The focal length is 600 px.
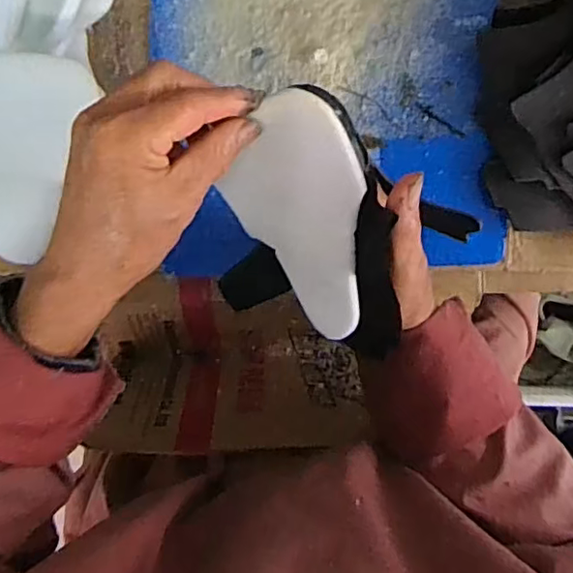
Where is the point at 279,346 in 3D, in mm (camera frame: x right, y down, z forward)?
(-7, 61, 606)

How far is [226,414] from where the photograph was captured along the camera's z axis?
20.81 inches

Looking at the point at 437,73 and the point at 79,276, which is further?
the point at 437,73

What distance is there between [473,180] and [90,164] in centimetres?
34.0

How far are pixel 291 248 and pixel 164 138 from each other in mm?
111

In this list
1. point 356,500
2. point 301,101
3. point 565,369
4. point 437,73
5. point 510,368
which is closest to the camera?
point 301,101

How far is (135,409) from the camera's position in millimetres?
534

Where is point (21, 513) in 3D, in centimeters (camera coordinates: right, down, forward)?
(-15.3, 13.1, 34.8)

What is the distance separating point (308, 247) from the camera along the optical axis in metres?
0.360

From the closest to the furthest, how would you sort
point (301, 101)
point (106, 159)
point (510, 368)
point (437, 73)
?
point (106, 159) → point (301, 101) → point (437, 73) → point (510, 368)

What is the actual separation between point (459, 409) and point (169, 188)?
23.4 centimetres

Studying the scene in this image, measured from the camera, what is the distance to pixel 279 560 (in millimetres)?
323

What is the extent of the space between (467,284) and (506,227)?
5.8 centimetres

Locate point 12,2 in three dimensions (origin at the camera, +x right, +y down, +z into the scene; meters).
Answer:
(-0.215, -0.223, 0.473)

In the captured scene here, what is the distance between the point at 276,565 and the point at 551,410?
0.980m

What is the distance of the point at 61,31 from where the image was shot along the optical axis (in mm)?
480

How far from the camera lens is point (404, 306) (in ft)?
1.190

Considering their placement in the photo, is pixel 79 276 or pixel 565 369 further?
pixel 565 369

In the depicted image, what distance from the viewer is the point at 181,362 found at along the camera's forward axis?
0.600 m

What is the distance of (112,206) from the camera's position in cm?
29.0

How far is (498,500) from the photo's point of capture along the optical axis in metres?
0.393

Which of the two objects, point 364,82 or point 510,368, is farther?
point 510,368

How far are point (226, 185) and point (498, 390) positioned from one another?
0.226 meters
